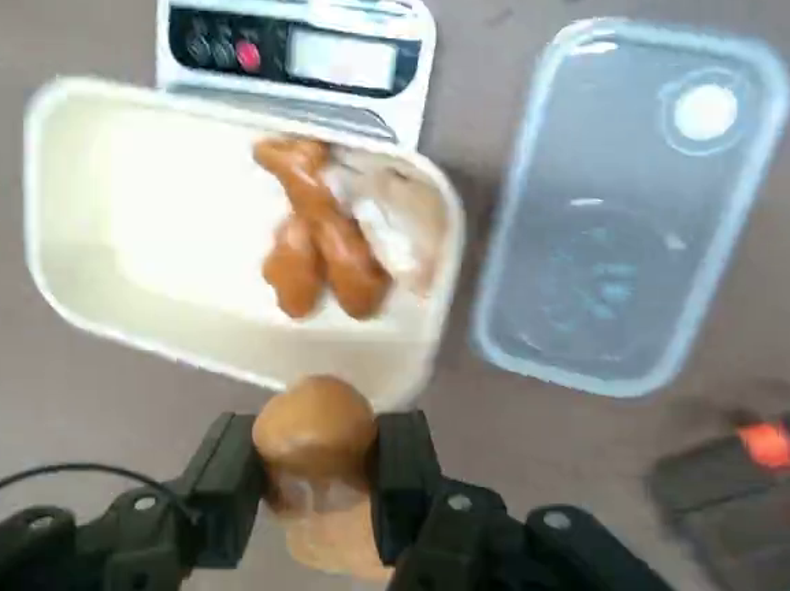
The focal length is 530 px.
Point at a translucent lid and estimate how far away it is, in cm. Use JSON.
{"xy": [651, 129], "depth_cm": 25.9}
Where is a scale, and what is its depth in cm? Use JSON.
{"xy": [332, 54], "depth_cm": 26.7}
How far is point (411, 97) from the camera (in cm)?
26.5
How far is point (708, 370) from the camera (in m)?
0.29
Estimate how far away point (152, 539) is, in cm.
9.2
